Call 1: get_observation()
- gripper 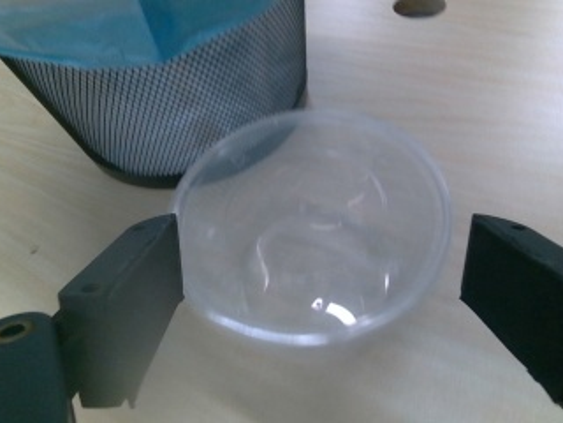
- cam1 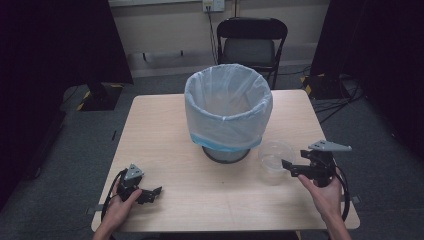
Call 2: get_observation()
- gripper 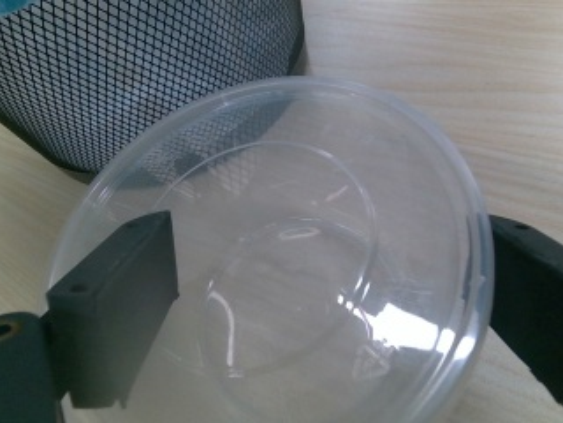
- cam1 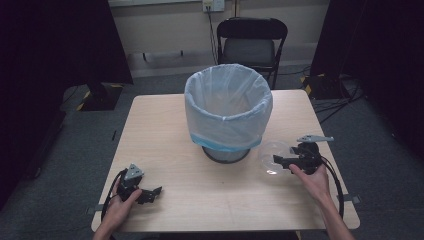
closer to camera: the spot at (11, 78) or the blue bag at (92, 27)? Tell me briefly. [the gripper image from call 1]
Closer: the blue bag at (92, 27)
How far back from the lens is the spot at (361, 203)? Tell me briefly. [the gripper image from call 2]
17.6 centimetres or so.
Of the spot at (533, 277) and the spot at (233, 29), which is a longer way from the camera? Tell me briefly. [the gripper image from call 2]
The farther one is the spot at (233, 29).
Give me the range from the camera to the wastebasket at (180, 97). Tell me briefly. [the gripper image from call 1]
22.1 centimetres or so.
